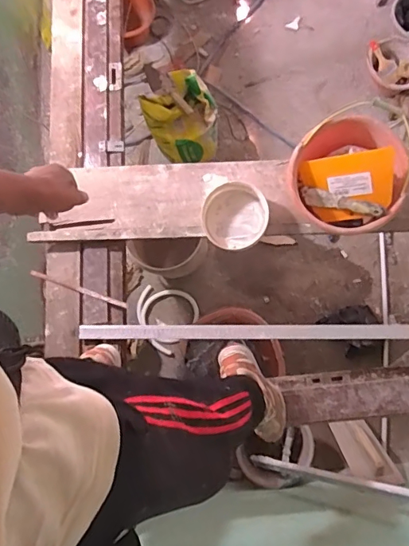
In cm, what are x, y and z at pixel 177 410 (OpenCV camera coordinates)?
(-3.8, 19.7, 69.8)

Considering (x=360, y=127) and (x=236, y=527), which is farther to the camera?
(x=236, y=527)

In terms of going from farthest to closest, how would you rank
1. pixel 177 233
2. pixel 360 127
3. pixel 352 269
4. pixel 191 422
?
pixel 352 269, pixel 177 233, pixel 360 127, pixel 191 422

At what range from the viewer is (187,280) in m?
2.081

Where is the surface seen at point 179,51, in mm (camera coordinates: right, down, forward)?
(-118, -1074, 2276)

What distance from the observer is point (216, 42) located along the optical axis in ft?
7.375

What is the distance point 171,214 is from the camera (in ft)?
4.303

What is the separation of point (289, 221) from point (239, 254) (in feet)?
2.761

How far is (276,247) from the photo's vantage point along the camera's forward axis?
6.733 feet

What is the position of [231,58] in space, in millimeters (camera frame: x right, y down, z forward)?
(134, -1029, 2235)

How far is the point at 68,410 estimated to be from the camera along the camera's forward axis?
0.456 m

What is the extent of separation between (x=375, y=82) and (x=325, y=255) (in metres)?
0.833

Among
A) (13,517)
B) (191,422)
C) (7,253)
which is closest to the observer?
(13,517)

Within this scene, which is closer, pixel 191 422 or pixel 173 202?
pixel 191 422

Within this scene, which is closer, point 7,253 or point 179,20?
point 7,253

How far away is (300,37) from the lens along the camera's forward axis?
2215mm

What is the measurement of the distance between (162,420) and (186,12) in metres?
2.207

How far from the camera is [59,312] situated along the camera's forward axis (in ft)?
4.393

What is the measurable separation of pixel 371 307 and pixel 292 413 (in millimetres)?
881

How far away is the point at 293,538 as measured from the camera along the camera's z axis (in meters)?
1.252

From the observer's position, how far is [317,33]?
2226mm

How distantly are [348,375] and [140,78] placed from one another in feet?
5.465

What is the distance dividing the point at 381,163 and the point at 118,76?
33.40 inches
